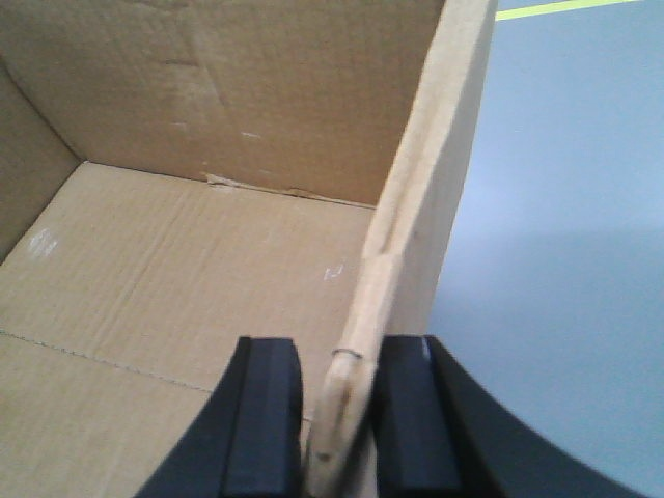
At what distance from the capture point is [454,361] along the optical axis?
0.098m

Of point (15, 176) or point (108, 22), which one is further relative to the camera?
point (15, 176)

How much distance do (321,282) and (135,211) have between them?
15.8cm

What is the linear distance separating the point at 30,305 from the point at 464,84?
337 millimetres

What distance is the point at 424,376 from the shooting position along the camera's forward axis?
0.095m

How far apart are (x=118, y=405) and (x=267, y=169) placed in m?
0.171

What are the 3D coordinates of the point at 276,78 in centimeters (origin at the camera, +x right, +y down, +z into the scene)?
(-2.9, -8.4, 27.8)

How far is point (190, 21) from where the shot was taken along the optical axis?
0.260 meters

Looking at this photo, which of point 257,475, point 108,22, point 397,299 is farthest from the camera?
point 108,22

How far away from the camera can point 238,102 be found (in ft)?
0.994

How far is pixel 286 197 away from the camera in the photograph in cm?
36.5

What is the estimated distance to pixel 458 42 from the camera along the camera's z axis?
0.402 ft

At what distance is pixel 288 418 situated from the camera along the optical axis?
0.084 m

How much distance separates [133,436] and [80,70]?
22.4 centimetres

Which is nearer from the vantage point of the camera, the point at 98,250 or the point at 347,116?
the point at 347,116

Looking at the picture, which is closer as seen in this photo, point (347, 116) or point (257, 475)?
point (257, 475)

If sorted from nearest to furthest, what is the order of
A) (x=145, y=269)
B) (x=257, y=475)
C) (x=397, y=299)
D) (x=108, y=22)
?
(x=257, y=475), (x=397, y=299), (x=108, y=22), (x=145, y=269)

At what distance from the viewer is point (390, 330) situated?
0.340 feet

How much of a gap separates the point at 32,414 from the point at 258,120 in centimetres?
21.8

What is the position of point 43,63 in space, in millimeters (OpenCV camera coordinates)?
(-183, -108, 329)

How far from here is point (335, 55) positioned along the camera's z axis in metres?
0.251

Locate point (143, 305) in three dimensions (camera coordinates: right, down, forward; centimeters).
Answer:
(-12.1, 4.7, 33.3)

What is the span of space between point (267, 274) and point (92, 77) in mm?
166
